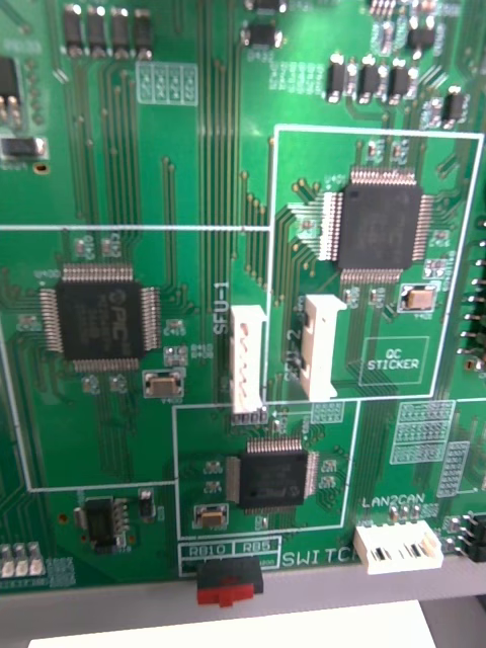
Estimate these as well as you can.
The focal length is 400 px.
The surface at (34, 619) appears at a camera distance of 6 cm.
The surface at (425, 540) appears at a camera distance of 6 cm.
The surface at (112, 566) appears at a camera distance of 6 cm.
The surface at (291, 502) appears at a camera distance of 6 cm.
The surface at (263, 549) appears at a camera distance of 6 cm.
The surface at (413, 589) appears at a camera distance of 7 cm.
The surface at (366, 549) sits 6 cm from the camera.
The distance of the surface at (291, 502) from the surface at (112, 566) is about 3 cm.
